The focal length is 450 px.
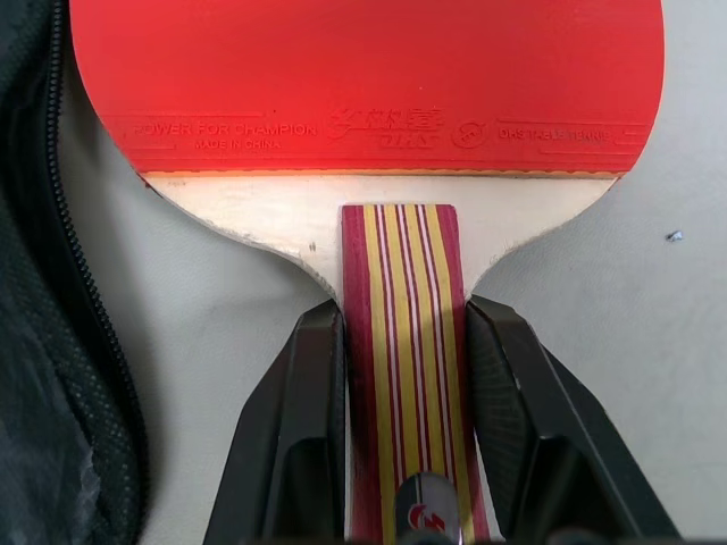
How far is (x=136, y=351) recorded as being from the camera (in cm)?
10.1

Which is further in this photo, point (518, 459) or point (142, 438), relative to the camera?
point (142, 438)

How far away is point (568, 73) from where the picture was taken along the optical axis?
107 mm

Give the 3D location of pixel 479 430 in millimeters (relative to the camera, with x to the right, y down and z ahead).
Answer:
(21, 28, 78)

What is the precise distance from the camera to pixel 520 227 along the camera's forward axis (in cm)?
10.2

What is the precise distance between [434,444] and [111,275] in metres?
0.082

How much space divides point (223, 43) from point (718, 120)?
0.143m

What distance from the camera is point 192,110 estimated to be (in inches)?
3.79

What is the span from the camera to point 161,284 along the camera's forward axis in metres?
0.106

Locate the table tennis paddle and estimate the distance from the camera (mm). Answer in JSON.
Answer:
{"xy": [364, 81], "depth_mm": 100}

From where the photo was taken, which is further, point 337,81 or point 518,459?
point 337,81

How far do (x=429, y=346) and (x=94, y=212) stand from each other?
0.086m

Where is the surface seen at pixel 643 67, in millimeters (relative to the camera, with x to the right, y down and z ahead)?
(71, -51, 109)

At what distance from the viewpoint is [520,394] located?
6.4 cm

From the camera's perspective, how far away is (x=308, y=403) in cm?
6.4

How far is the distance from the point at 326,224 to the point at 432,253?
2.3 cm

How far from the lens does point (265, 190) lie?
0.316 feet
